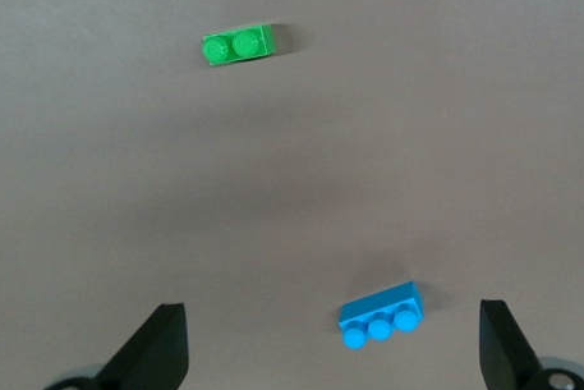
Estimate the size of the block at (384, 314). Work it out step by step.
Physical span ≈ 9.8 cm
Opposite edges: (341, 329), (422, 302)
Span in pixels = √((422 − 341)² + (329 − 302)²) = 85 px
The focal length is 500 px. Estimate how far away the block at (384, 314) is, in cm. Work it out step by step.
Distance = focal length × physical span ÷ span in pixels = 500 × 9.8 ÷ 85 = 57.6 cm
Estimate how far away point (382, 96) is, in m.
0.55
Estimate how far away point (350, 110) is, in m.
0.55
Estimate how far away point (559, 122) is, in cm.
54.2
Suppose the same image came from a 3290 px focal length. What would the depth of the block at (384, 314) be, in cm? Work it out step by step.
Distance = focal length × physical span ÷ span in pixels = 3290 × 9.8 ÷ 85 = 379.3 cm
